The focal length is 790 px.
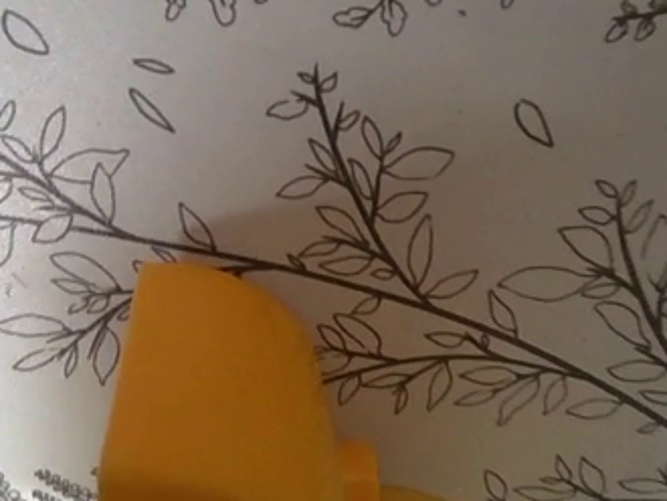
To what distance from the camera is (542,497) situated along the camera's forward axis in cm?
10.0

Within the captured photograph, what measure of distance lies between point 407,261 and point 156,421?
34 mm

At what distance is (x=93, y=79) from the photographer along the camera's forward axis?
0.246 feet

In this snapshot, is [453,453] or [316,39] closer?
[316,39]

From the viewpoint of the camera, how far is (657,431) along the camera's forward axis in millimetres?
96

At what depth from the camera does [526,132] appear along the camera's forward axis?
7.9 centimetres

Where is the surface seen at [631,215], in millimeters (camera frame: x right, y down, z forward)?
(30, -4, 84)

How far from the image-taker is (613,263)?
0.282 ft

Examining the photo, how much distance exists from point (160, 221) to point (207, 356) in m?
0.018

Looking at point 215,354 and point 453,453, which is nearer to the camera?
point 215,354

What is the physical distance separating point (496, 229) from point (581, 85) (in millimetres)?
16

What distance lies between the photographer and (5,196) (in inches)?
3.14

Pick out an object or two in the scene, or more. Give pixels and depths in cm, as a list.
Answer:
- orange-yellow lego (362,489): 8.3 cm

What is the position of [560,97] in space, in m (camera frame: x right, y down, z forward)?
(0.022, -0.015, 0.078)

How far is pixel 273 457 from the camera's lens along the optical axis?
6.3 centimetres

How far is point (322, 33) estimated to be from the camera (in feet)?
0.243
